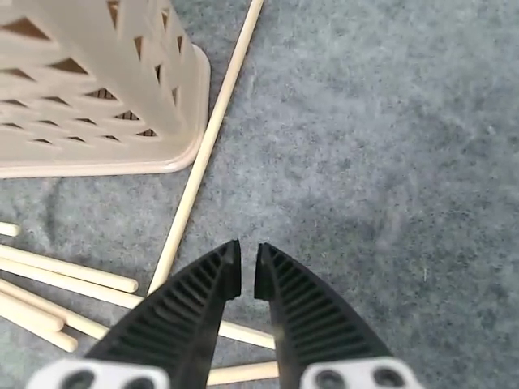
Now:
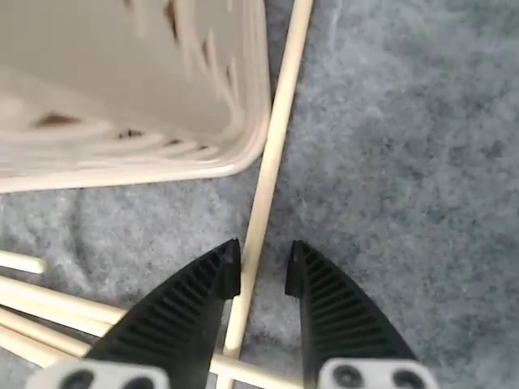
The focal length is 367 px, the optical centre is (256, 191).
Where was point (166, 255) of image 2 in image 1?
[116, 228]
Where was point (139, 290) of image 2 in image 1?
[89, 254]
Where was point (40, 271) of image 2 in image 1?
[15, 234]
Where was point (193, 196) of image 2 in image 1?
[144, 186]
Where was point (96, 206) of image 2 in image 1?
[70, 191]
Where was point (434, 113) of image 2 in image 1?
[308, 140]
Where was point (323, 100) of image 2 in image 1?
[241, 129]
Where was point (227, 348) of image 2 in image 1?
hidden
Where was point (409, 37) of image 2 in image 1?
[296, 95]
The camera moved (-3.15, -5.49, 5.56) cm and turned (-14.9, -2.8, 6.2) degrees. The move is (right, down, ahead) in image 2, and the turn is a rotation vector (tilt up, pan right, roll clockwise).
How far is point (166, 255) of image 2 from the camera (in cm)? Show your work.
In image 1: (116, 228)
Lens distortion: small
Corrected for the turn = (116, 228) rotated by (14.9, 2.8, -6.2) degrees = (135, 146)
Parallax in y = 146 − 255 = -109 px
Pixels from centre = 146 − 191 = -45 px
Depth = (focal length × move down − pixels from centre × move ahead) / parallax = (367 × (-5.49) − (-45) × 5.56) / (-109) = (-2014.83 − (-250.2)) / (-109) = -1764.63 / (-109) = 16.2 cm
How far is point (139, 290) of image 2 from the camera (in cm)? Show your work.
In image 1: (89, 254)
Lens distortion: small
Corrected for the turn = (89, 254) rotated by (14.9, 2.8, -6.2) degrees = (115, 174)
Parallax in y = 174 − 290 = -116 px
Pixels from centre = 174 − 191 = -17 px
Depth = (focal length × move down − pixels from centre × move ahead) / parallax = (367 × (-5.49) − (-17) × 5.56) / (-116) = (-2014.83 − (-94.52)) / (-116) = -1920.31 / (-116) = 16.6 cm
